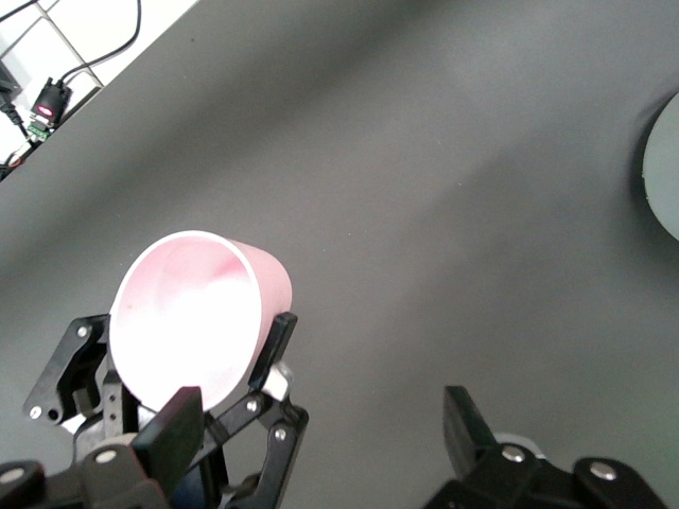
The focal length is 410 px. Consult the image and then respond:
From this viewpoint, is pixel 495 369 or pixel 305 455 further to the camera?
pixel 305 455

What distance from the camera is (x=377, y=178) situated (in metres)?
0.56

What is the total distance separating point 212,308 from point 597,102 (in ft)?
1.78

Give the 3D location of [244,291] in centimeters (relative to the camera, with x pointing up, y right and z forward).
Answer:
(-2.1, -5.9, 24.6)

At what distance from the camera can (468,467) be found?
4.61 inches

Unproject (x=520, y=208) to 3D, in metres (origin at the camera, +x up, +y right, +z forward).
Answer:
(0.065, 0.241, 0.553)

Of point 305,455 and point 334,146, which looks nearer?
point 334,146

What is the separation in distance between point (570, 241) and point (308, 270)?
364 mm

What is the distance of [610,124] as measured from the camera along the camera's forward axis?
52.5cm

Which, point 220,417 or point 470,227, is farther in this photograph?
point 470,227

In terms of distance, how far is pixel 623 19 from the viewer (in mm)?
504

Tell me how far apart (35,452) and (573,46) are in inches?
40.37

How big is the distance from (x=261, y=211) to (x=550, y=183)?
1.299 feet

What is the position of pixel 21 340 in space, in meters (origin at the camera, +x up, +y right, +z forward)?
(-0.137, -0.518, 0.657)

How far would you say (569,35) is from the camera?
0.51 metres

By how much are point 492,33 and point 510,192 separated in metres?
0.20

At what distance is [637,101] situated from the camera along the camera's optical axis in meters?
0.52

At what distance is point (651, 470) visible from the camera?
60.0cm

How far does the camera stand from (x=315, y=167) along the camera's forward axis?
1.865 ft

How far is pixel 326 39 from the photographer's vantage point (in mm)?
540

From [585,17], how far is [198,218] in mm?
573

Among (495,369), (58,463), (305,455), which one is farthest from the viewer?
(58,463)

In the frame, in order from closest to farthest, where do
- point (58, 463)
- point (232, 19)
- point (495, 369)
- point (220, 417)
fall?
1. point (220, 417)
2. point (232, 19)
3. point (495, 369)
4. point (58, 463)
